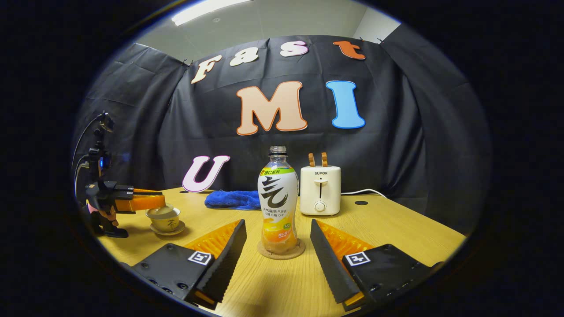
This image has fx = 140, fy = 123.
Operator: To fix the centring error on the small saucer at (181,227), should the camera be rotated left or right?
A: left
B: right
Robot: A
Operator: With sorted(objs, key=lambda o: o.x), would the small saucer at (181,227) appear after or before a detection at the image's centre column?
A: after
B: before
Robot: B
